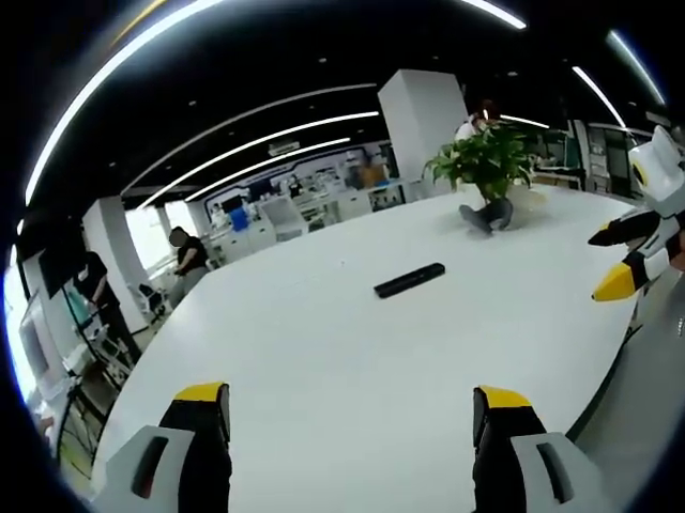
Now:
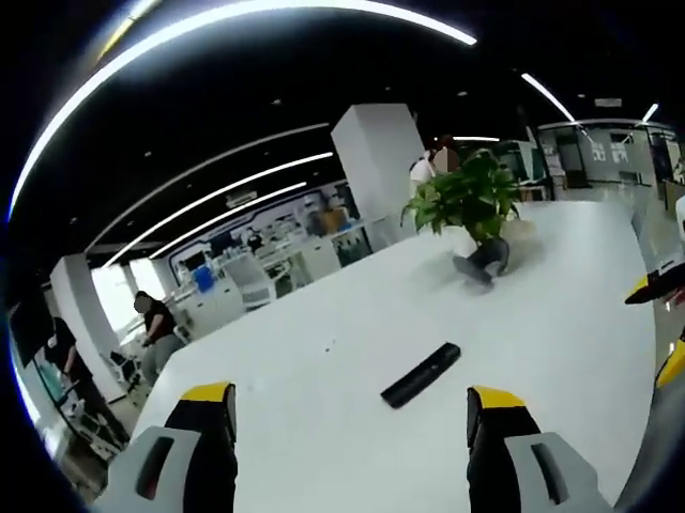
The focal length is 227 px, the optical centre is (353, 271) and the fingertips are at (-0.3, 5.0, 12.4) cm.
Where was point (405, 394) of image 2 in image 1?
[393, 289]
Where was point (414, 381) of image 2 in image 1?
[403, 282]
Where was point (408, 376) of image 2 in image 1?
[398, 279]
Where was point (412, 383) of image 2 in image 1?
[401, 283]
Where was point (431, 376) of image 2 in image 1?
[417, 281]
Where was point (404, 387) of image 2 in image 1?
[393, 285]
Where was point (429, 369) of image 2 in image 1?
[417, 277]
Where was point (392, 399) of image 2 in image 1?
[382, 291]
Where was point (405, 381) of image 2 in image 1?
[395, 282]
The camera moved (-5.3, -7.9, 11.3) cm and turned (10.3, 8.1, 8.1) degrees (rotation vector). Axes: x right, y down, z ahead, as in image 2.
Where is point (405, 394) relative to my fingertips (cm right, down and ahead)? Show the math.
In image 1: (393, 289)
Lens distortion: too large to triangulate
Depth by eye ≈ 29.9 cm
Right of the camera ≈ 7.7 cm
Down from the camera ≈ 18.5 cm
Offset = (right, down, depth) − fingertips = (7.7, 18.5, 29.9) − (-0.3, 5.0, 12.4) = (8.0, 13.5, 17.5) cm
Between the fingers? no
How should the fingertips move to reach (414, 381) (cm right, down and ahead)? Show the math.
In image 1: (403, 282)
Lens distortion: too large to triangulate
Depth by eye ≈ 31.5 cm
Right of the camera ≈ 9.5 cm
Down from the camera ≈ 17.0 cm
Offset = (right, down, depth) − fingertips = (9.5, 17.0, 31.5) − (-0.3, 5.0, 12.4) = (9.8, 12.0, 19.1) cm
Between the fingers? no
